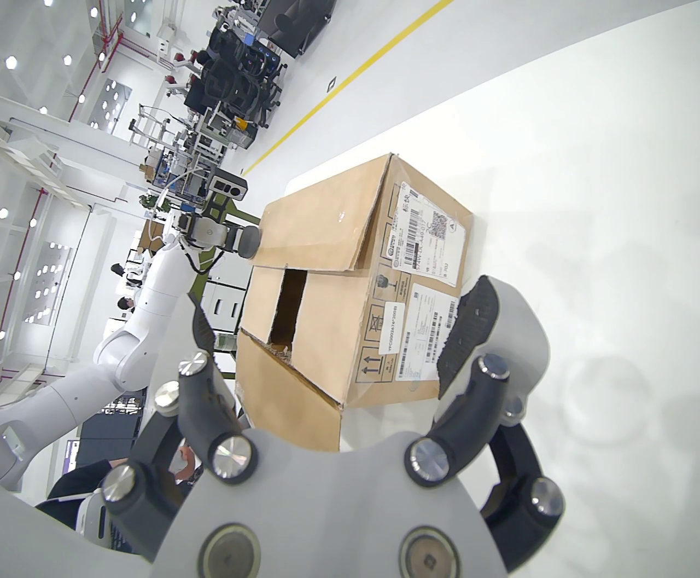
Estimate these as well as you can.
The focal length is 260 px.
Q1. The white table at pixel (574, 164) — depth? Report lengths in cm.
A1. The camera is separated from the white table at pixel (574, 164) by 24.7 centimetres.

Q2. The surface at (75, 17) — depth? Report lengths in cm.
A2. The camera is separated from the surface at (75, 17) by 396.8 centimetres.

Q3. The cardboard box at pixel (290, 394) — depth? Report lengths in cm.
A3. The camera is separated from the cardboard box at pixel (290, 394) by 29.0 centimetres.

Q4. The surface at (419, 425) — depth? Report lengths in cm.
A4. The camera is separated from the surface at (419, 425) by 32.8 centimetres.

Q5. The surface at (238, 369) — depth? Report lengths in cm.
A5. The camera is separated from the surface at (238, 369) by 44.7 centimetres.

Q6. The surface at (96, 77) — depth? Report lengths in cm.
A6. The camera is separated from the surface at (96, 77) by 495.2 centimetres.

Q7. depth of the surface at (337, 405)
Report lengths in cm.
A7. The surface at (337, 405) lies at roughly 23.2 centimetres from the camera.

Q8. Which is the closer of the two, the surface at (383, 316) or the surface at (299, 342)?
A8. Of the surface at (383, 316) and the surface at (299, 342), the shallower in depth is the surface at (383, 316).

